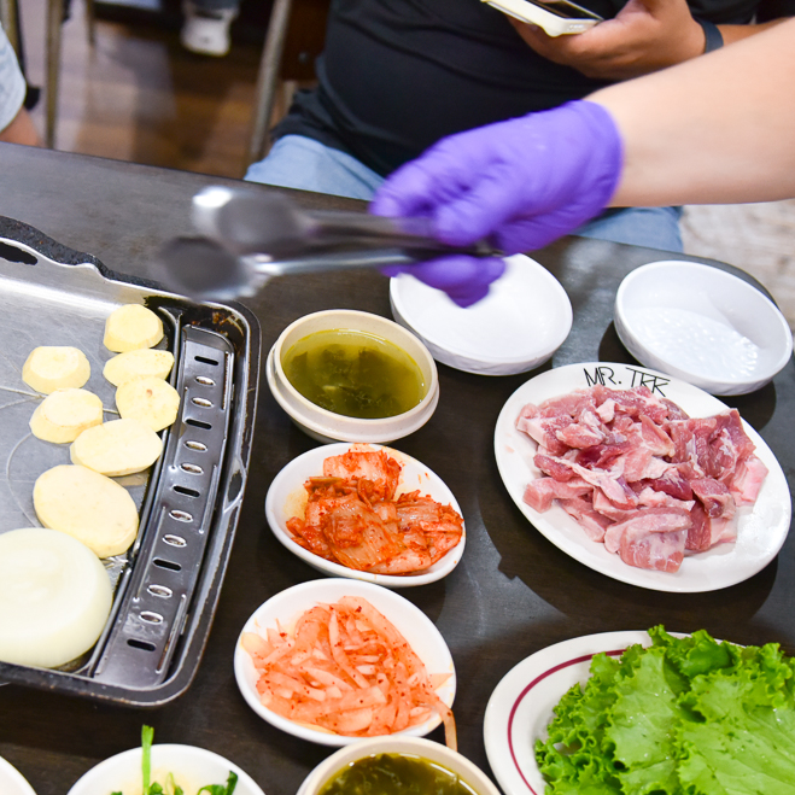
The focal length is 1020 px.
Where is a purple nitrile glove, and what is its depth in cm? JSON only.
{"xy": [506, 191], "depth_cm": 58.1}
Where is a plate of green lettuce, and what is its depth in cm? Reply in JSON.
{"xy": [717, 776], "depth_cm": 50.2}
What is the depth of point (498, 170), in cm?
58.7
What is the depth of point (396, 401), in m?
0.67
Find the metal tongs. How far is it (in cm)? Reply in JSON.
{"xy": [286, 241], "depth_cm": 48.6}
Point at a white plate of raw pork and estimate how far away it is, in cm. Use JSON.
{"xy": [644, 477], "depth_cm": 63.7}
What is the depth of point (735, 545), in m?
0.64
